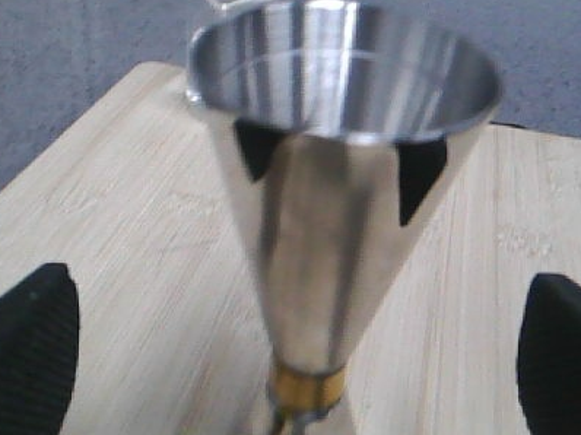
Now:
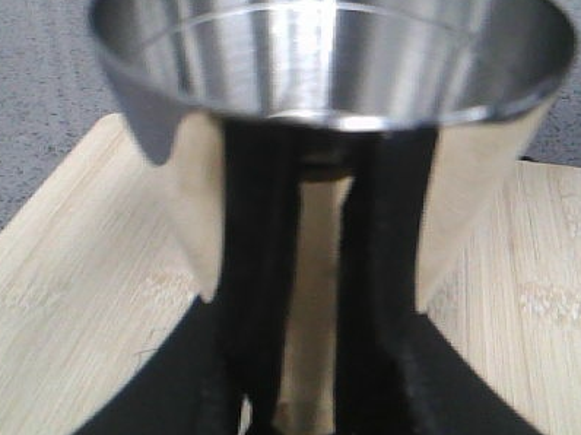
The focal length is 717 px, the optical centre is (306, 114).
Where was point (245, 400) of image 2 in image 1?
on the gripper
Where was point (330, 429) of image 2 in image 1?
moved
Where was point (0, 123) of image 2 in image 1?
[44, 65]
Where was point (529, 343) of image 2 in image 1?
[501, 270]
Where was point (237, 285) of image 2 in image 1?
on the gripper
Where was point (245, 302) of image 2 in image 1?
on the gripper
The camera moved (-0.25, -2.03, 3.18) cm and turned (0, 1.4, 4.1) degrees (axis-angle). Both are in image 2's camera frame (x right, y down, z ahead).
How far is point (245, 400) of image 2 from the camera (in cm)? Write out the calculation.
In image 1: it moves with the camera, so can't triangulate
Depth ≈ 7.8 cm
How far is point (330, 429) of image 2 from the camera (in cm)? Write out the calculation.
In image 1: it moved, so can't triangulate
Depth ≈ 8.7 cm
